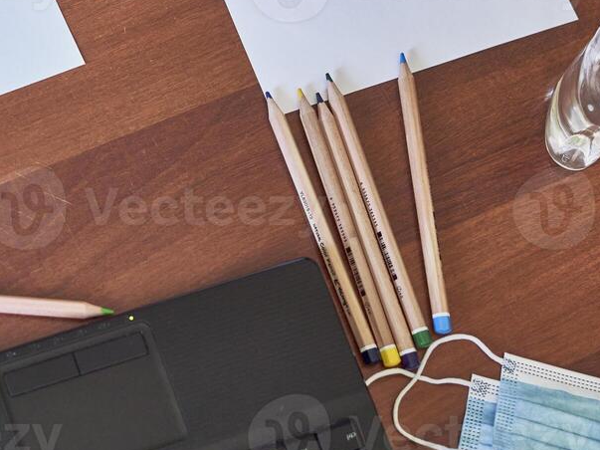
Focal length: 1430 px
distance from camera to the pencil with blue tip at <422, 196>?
821 millimetres or so.
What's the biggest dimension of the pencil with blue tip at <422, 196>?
Looks like 163 millimetres.
